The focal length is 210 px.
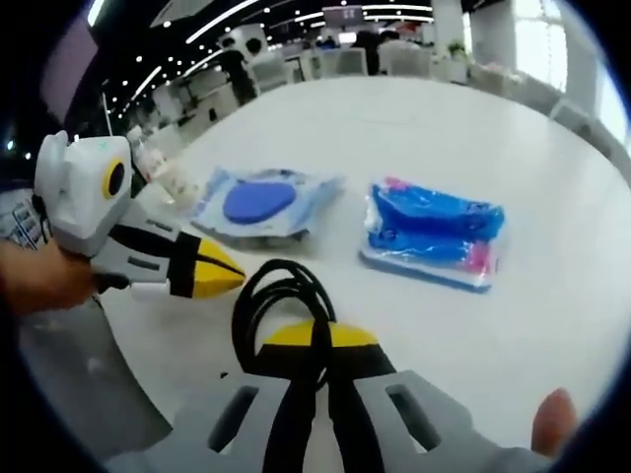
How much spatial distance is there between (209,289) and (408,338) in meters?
0.16

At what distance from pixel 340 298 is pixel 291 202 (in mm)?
130

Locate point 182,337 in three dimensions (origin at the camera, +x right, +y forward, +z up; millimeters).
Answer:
(-144, 165, -111)

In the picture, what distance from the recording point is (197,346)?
0.16 metres

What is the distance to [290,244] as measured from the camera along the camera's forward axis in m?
0.22

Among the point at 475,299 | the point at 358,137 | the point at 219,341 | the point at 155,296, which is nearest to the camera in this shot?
the point at 155,296

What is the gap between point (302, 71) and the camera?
278.3 cm

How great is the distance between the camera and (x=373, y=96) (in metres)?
0.51

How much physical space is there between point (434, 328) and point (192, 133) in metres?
5.15

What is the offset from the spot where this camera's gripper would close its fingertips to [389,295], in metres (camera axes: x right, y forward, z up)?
(0.046, 0.033, 0.004)

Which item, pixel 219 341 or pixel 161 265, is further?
pixel 219 341

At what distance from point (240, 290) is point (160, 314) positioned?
125mm

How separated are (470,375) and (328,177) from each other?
26.5 centimetres

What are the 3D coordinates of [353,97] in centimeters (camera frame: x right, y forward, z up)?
(10.1, 53.1, 41.0)

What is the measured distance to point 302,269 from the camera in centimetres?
16.1

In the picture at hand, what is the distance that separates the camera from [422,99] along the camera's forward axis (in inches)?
18.13

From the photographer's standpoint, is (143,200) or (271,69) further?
(271,69)

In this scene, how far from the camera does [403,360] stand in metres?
0.12

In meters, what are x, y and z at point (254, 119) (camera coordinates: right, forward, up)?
(-0.203, 0.564, 0.354)

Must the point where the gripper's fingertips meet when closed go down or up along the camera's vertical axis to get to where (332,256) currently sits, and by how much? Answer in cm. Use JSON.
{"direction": "up", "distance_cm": 3.3}

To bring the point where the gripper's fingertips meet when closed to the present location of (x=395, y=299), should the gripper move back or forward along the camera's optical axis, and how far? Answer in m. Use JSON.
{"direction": "forward", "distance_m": 0.029}

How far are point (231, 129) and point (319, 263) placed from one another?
1.911 feet

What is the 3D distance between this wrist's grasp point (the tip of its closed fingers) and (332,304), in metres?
0.04

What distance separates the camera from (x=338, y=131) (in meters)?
0.37

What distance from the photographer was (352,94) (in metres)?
0.56

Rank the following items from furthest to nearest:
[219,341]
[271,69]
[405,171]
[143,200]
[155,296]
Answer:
[271,69], [143,200], [405,171], [219,341], [155,296]

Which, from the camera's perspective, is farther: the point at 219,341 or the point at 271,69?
the point at 271,69
